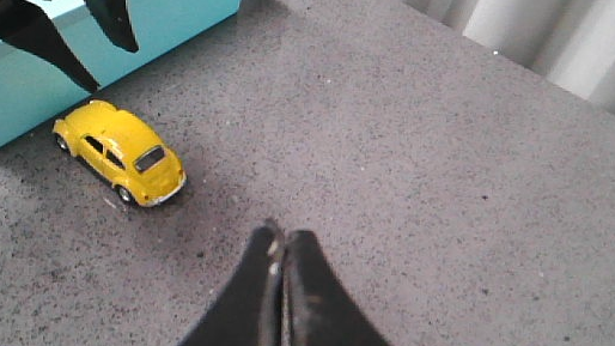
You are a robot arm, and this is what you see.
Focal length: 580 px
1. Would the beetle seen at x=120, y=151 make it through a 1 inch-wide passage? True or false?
false
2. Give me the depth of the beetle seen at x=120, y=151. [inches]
Roughly 16.1 inches from the viewpoint.
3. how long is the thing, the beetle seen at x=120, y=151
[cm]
It comes to about 10.1 centimetres.
